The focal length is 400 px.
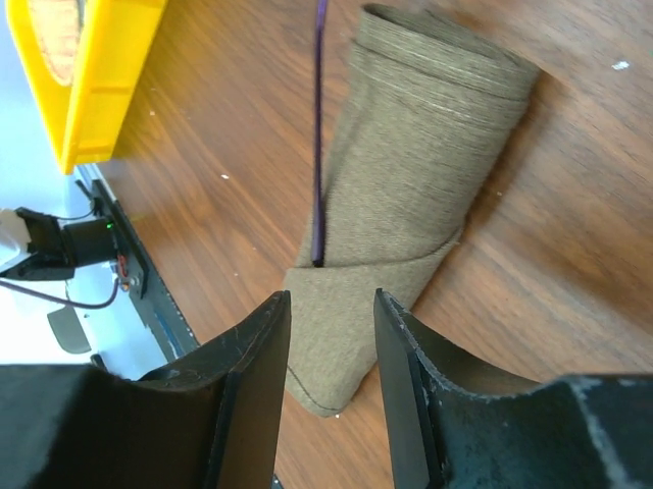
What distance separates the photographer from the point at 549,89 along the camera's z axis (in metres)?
0.152

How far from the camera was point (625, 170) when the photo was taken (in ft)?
0.463

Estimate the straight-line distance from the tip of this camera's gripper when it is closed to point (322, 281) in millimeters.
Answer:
86

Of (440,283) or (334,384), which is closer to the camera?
(440,283)

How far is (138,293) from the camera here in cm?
57.4

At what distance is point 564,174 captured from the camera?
155mm

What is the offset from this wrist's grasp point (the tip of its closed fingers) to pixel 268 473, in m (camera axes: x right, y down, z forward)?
(-0.016, 0.041, -0.043)

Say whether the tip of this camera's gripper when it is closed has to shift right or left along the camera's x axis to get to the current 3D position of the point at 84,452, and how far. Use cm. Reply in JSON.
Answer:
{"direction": "left", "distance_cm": 2.0}

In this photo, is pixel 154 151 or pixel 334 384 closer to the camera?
pixel 334 384

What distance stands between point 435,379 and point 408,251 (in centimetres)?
11.6

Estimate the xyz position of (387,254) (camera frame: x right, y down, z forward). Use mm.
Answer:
(26, 2, 196)

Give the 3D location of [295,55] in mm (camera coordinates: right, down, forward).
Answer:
(-24, -121, 247)

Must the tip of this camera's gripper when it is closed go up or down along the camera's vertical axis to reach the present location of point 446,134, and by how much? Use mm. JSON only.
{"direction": "up", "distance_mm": 62}

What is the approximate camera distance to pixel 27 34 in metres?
0.539

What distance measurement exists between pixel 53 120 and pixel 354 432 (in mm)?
548

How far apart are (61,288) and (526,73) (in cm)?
115.9

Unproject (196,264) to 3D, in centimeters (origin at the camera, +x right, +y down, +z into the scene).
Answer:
(-14.8, 1.4, 42.8)

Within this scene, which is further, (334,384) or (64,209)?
(64,209)

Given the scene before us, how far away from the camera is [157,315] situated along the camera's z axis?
0.551 metres

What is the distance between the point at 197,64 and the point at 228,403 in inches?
13.29

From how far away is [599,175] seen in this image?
14.7cm

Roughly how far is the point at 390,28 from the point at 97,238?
537mm

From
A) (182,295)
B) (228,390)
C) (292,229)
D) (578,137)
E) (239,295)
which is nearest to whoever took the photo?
(228,390)

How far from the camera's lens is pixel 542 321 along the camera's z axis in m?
0.175

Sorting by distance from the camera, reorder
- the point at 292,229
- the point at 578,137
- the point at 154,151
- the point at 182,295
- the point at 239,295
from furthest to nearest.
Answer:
the point at 182,295
the point at 154,151
the point at 239,295
the point at 292,229
the point at 578,137

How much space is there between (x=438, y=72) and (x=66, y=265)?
55.3cm

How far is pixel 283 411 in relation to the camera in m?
0.364
